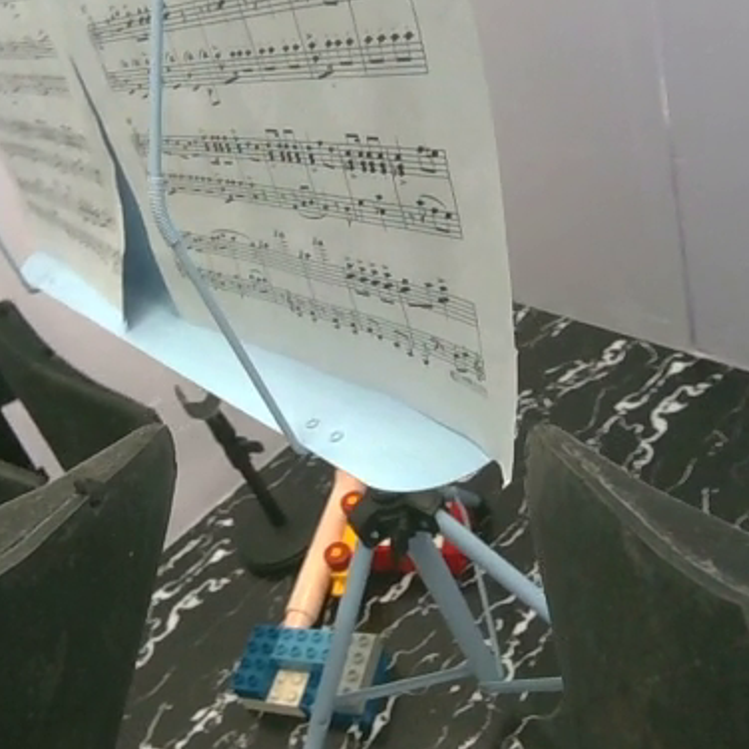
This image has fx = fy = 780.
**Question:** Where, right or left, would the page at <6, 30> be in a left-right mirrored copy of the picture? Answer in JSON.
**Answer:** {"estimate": "right"}

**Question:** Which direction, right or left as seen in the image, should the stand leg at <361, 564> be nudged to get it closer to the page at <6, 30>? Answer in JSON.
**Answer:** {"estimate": "left"}

